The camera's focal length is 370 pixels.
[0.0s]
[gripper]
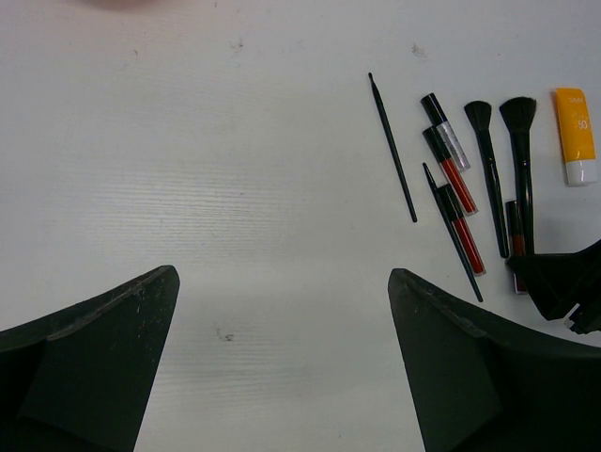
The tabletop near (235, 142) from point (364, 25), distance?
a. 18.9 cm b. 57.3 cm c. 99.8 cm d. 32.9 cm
a.
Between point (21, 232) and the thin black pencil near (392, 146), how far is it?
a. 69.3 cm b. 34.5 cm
b.
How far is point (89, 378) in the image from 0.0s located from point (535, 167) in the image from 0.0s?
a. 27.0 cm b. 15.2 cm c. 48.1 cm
c.
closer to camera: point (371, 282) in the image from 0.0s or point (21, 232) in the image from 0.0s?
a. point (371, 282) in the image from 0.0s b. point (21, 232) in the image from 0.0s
b.
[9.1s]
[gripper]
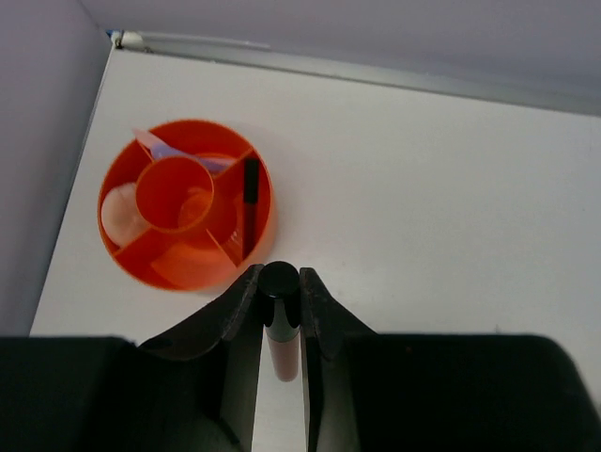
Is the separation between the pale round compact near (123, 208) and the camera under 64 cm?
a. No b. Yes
b.
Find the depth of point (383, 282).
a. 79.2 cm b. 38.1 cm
b.
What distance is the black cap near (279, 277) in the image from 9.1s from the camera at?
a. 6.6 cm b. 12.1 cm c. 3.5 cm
b.
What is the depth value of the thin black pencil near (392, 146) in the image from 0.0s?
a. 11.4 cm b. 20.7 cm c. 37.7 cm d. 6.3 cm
c.
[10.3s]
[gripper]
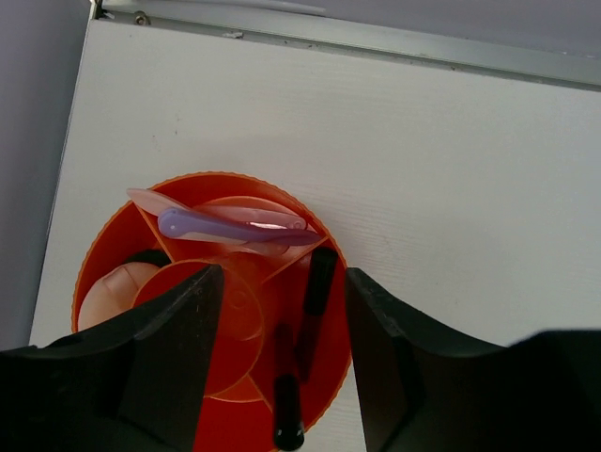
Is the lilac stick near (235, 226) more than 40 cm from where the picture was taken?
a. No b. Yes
a.
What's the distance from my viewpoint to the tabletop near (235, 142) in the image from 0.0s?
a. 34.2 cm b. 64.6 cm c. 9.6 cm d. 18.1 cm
a.
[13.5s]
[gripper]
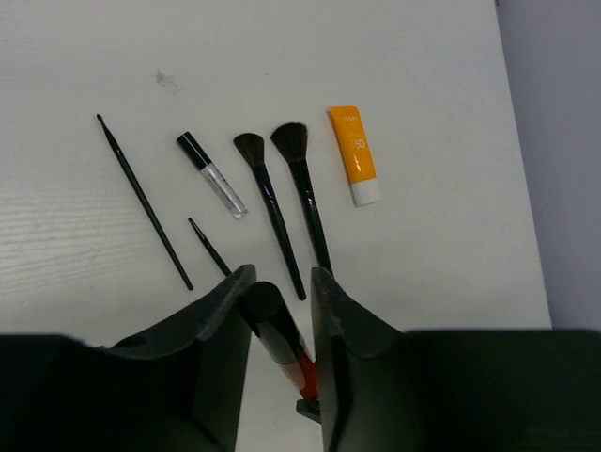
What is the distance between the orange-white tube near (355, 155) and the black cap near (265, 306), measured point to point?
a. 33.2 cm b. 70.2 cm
a.
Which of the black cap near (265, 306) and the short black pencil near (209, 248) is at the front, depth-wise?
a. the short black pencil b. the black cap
b.
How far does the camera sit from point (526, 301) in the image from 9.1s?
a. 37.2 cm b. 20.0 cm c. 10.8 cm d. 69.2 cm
a.
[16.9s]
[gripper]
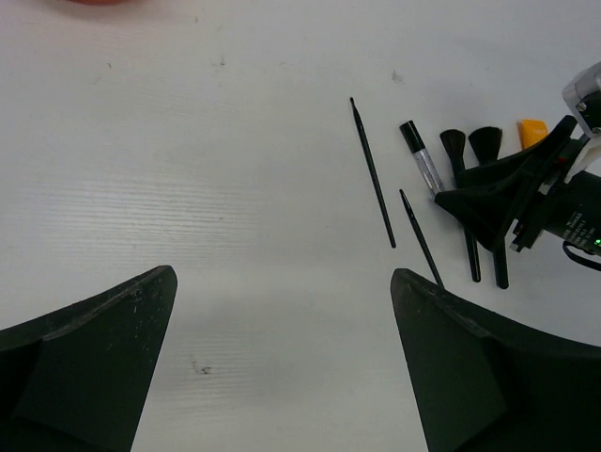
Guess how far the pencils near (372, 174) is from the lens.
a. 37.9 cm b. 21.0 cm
a.
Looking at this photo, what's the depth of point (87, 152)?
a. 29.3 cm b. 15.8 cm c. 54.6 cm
a.
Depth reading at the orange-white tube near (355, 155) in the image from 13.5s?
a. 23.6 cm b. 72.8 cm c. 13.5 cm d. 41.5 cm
d.
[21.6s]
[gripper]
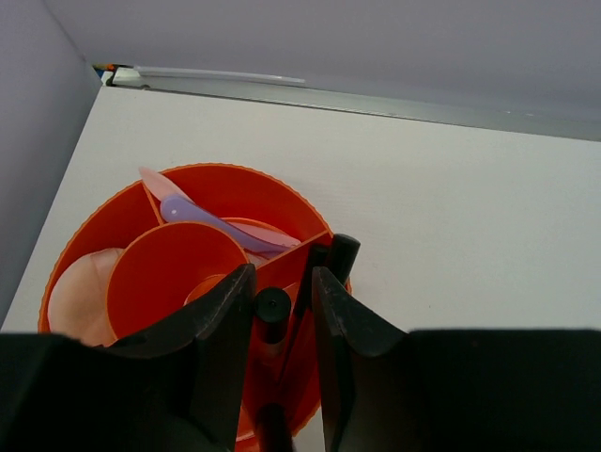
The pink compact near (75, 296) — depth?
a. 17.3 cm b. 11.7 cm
a.
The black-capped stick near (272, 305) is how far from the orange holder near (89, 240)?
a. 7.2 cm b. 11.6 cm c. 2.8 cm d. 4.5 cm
b.
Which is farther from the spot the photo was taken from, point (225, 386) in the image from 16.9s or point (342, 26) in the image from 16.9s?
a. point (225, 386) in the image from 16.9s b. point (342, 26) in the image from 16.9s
b.
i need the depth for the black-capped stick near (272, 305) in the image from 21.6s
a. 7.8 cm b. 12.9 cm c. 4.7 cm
b.
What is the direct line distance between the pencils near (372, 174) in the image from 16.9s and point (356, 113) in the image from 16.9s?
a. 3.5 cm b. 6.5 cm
b.
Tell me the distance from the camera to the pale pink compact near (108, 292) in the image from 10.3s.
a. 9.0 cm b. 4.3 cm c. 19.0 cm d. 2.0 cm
c.
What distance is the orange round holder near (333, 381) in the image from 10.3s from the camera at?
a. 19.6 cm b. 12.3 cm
a.
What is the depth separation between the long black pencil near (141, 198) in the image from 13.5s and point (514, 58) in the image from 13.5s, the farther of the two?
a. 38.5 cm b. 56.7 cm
a.
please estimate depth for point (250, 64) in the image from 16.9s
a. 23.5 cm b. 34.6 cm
b.
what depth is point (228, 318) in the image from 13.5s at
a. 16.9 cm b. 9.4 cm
b.
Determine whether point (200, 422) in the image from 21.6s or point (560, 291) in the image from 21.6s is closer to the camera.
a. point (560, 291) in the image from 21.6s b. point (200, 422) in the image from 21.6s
b.
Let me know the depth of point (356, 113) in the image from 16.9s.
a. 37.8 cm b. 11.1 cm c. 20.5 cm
a.
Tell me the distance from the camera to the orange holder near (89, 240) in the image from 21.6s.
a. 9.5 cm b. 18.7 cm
b.
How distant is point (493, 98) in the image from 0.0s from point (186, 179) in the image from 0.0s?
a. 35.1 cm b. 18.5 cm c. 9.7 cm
a.
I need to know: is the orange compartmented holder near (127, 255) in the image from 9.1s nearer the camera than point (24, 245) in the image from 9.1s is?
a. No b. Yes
b.
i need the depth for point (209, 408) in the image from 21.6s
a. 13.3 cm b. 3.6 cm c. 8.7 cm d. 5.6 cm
c.
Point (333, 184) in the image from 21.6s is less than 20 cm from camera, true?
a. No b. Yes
a.
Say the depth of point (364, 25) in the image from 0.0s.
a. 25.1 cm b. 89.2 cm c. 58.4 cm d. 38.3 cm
d.
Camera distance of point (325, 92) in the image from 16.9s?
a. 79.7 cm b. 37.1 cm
b.
